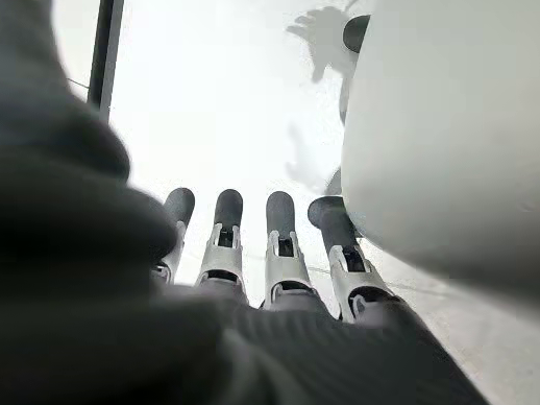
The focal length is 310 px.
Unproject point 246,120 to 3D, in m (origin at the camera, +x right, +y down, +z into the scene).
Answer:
(-0.040, -0.139, 0.524)

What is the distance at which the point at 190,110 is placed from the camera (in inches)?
20.41

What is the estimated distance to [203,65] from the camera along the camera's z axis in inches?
20.48

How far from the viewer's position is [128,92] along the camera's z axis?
20.10 inches

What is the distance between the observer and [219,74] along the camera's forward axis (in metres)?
0.522

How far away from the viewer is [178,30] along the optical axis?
51.7 cm

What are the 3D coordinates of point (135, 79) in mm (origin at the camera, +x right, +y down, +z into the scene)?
(-237, -216, 511)

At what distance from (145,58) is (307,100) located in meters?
0.291

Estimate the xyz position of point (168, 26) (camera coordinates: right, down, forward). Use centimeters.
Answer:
(-17.7, -30.8, 51.6)

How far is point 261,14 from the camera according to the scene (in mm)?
525

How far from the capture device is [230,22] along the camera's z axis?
0.523m

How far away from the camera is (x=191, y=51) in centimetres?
51.9

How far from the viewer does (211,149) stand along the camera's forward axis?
52.1 cm
